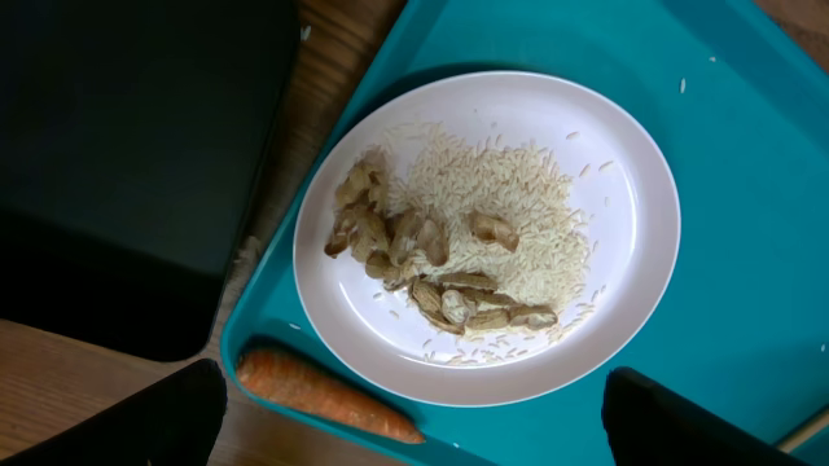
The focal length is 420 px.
With respect to the gripper tips, the lateral displacement of the plate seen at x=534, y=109 is 5.3 cm right.
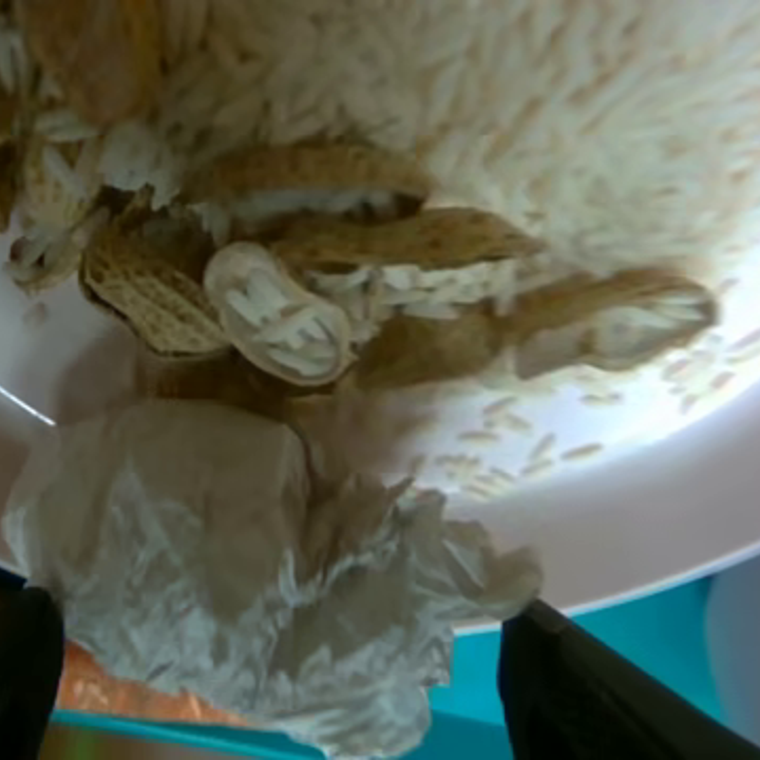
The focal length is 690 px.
With respect to the gripper tips, the lateral displacement of the plate seen at x=657, y=471 is 6.5 cm right.
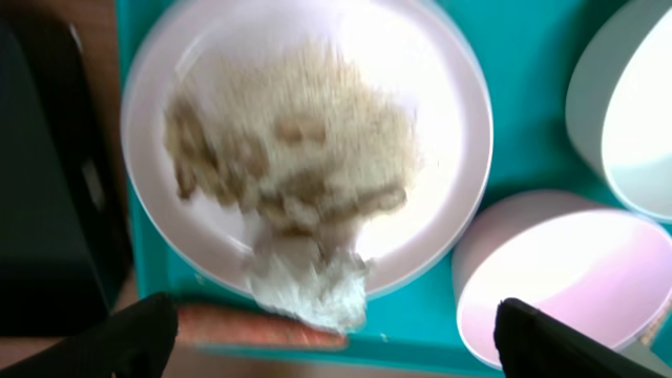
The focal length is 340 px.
With respect to the gripper tips, the lateral displacement of the plate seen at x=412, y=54 is 3.7 cm right.
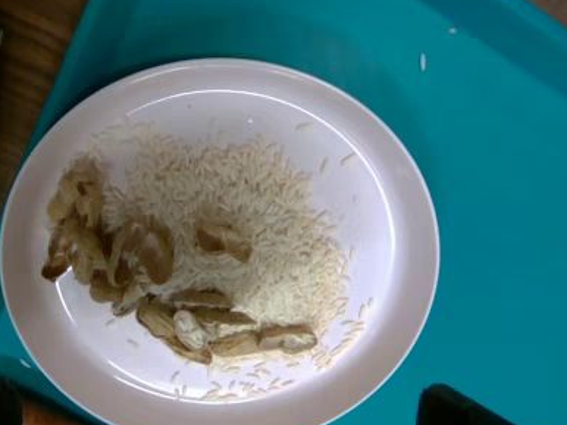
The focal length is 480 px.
With respect to the gripper tips, the lateral displacement of the plate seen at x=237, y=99 is 0.7 cm right.
